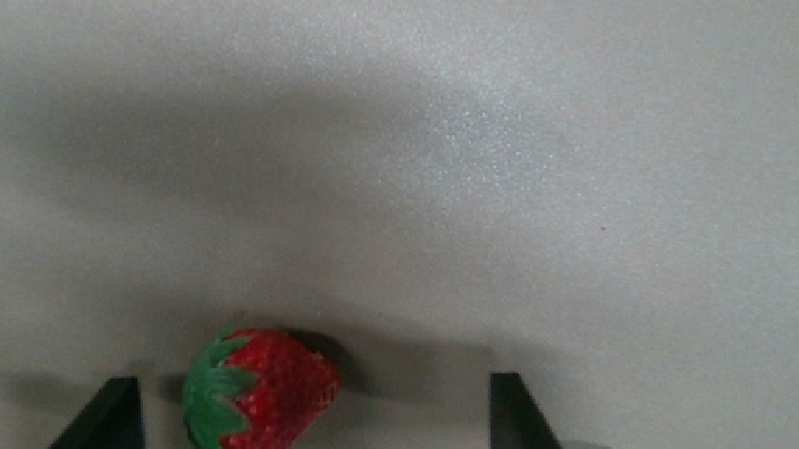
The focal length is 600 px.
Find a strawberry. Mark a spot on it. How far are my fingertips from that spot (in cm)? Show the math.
Where the fingertips would meet: at (317, 392), depth ≈ 16.4 cm
Strawberry: at (263, 395), depth ≈ 13.5 cm
Forward = object depth − fingertip depth = 13.5 − 16.4 = -2.9 cm
Right of the fingertips ≈ -1.0 cm
Down from the fingertips ≈ -1.0 cm
Total distance = √(forward² + right² + down²) = √((-2.9)² + (-1.0)² + (-1.0)²) = 3.2 cm
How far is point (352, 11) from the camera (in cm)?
14.6
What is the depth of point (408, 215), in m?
0.152
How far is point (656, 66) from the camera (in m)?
0.150
